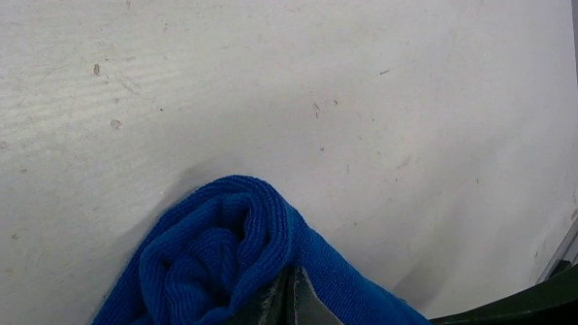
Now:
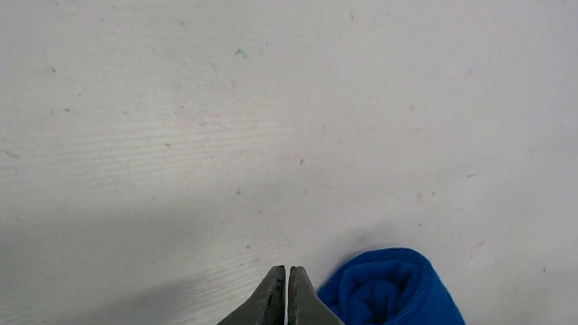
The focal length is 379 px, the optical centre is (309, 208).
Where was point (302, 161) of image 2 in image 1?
[95, 67]
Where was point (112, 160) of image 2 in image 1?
out of view
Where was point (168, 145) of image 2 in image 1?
out of view
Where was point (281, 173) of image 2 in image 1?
[54, 91]
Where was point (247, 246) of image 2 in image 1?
[10, 235]
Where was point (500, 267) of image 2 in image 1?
[432, 187]
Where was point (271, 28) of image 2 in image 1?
out of view
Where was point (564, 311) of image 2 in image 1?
[500, 223]
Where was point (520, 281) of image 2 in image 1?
[454, 200]
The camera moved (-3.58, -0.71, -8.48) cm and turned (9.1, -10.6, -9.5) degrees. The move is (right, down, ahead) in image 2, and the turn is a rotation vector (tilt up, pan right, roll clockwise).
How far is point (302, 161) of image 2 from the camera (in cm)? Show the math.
Same point in image 1: (95, 67)
Lens distortion: small
Corrected for the turn = (95, 67) rotated by (-9.1, 10.6, 9.5) degrees = (205, 116)
Disparity in x = 205 - 302 = -97 px
Pixels from centre = 205 - 309 = -104 px
Depth = (focal length * move right - pixels from centre * move ahead) / disparity = (379 * (-3.58) - (-104) * (-8.48)) / (-97) = (-1356.82 - 881.92) / (-97) = -2238.74 / (-97) = 23.1 cm
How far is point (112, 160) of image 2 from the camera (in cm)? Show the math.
Same point in image 1: out of view, so can't triangulate
Depth: about 17.7 cm
